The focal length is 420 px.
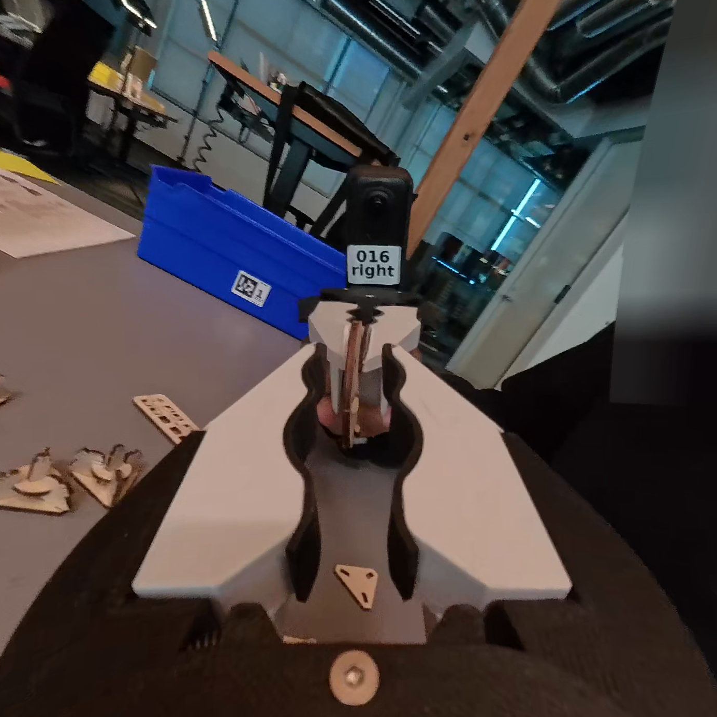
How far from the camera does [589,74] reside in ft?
10.625

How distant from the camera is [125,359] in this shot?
1.020ft

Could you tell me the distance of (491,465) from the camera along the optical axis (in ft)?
0.278

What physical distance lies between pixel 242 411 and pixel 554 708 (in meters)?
0.081

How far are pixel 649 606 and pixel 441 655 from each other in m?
0.034

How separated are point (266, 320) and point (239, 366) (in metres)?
0.149

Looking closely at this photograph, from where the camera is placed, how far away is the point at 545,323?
3.207 m

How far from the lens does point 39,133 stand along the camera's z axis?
2.024 m

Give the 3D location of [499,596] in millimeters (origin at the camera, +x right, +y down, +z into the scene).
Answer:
(21, 36, 60)

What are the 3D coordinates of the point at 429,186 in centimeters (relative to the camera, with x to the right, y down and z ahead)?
(46.8, -111.8, 285.1)

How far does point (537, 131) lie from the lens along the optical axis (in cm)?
494.8

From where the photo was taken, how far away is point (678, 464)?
25.9 centimetres

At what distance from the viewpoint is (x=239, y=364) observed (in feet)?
1.308

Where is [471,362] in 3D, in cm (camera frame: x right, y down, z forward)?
(112.2, 5.4, 414.7)

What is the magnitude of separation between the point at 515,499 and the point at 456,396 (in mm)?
36

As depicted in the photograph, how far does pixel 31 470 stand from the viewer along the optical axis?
17.3 cm

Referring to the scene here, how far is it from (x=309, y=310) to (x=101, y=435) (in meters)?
0.137

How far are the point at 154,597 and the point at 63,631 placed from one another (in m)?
0.012
